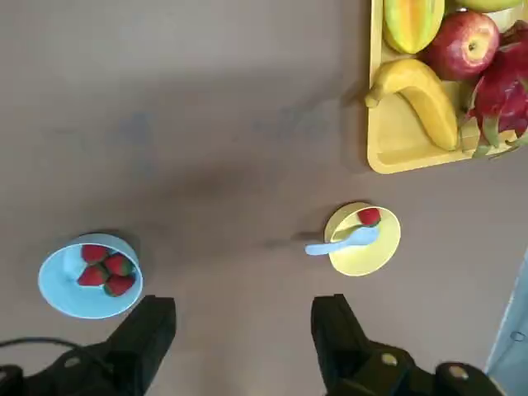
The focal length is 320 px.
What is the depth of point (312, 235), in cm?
51.1
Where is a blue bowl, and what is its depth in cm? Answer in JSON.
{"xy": [77, 301], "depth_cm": 42.8}
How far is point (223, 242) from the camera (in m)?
0.479
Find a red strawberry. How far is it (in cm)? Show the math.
Pixel: (116, 285)
Endpoints: (105, 285), (131, 285)
Span in pixels = 131 - 105 = 26 px
Physical span: about 3.3 cm
Depth = focal length * physical span / span in pixels = 320 * 3.3 / 26 = 40.6 cm
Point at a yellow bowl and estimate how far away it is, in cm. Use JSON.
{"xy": [355, 260], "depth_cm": 51.4}
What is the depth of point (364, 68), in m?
0.422
